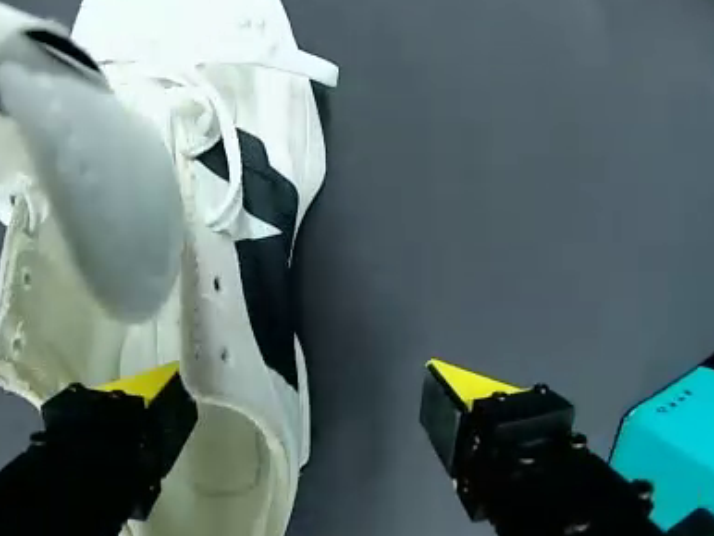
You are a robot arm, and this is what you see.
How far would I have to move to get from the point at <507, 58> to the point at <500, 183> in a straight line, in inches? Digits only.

3

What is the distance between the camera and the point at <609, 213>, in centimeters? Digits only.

22

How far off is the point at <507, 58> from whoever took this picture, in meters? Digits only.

0.19

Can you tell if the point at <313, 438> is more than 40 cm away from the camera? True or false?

False.

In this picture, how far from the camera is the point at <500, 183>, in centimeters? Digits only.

20

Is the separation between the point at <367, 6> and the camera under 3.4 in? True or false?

False.

